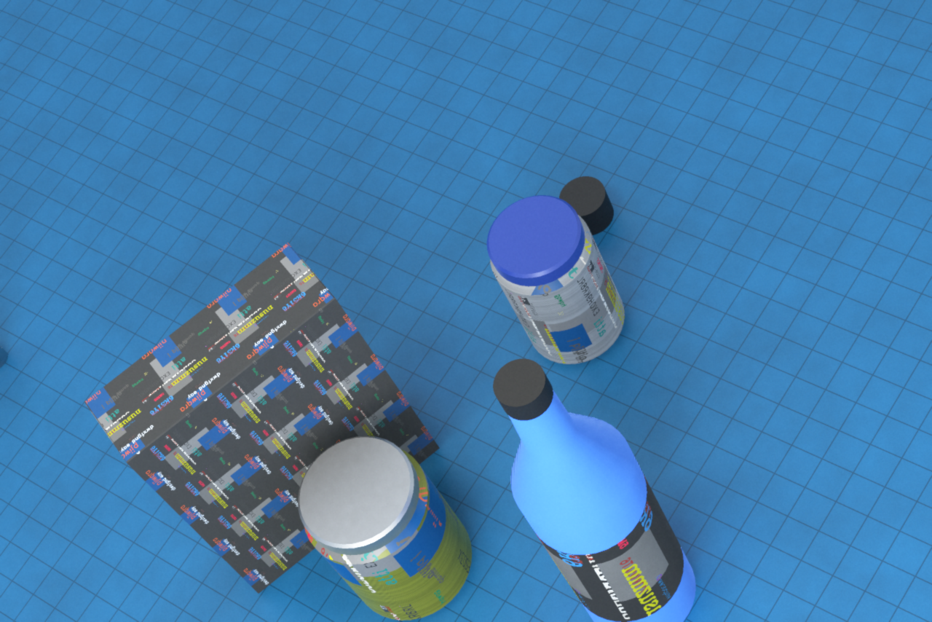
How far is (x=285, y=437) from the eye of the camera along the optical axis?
1.299 m

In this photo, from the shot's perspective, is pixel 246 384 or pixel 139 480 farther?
pixel 139 480

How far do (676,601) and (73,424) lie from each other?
0.527m

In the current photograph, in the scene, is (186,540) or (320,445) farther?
(186,540)

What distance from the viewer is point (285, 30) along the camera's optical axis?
5.496 ft

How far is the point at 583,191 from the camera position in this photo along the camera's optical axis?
1.459 meters

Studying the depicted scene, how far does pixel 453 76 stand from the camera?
1.592 m

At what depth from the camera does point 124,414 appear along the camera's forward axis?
124.1 centimetres

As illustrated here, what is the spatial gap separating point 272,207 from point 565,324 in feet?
1.073

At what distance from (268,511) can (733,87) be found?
49.1 centimetres

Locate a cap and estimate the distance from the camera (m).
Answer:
(589, 202), 1.452 m

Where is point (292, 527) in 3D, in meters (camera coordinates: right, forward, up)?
(-0.123, 1.371, -0.153)

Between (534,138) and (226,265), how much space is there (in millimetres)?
269

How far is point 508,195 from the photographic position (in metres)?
1.513

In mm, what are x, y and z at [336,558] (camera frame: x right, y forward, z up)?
(-85, 1270, -163)

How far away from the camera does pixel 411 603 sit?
1.322 metres

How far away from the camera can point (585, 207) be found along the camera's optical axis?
1.451 meters

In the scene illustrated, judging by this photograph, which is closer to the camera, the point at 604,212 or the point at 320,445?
the point at 320,445
